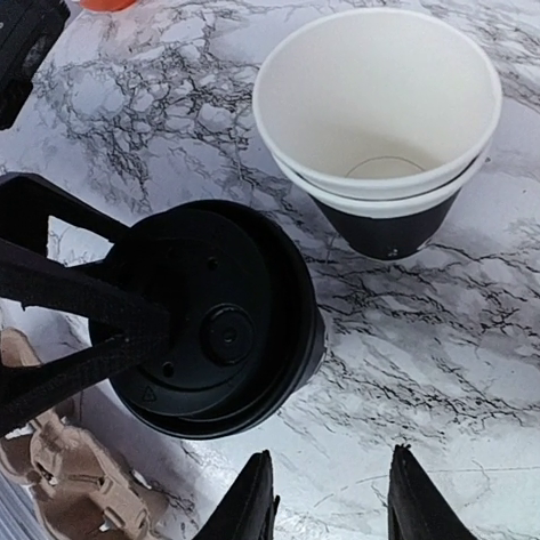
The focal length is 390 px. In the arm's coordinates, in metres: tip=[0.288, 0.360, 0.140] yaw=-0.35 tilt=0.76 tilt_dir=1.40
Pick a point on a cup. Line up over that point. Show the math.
Cup: at (377, 102)
Spot straight below the gripper: (366, 422)
Gap right in the picture ≈ 0.018 m
Gap up in the picture ≈ 0.155 m
Picture right, in the arm's axes = (cos(yaw), sin(yaw)) = (cos(-0.35), sin(-0.35)) = (0.939, -0.343)
Picture up, in the arm's axes = (-sin(yaw), cos(yaw)) = (0.343, 0.939)
Move = gap right · picture right + gap up · picture up = 0.018 · (0.939, -0.343) + 0.155 · (0.343, 0.939) = (0.070, 0.139) m
Target = tip + move = (0.288, 0.360) + (0.070, 0.139) = (0.358, 0.499) m
Distance to move = √(0.070² + 0.139²) = 0.156 m
Lined up before moving (within 0.02 m)? 0.156 ≥ 0.02, so no
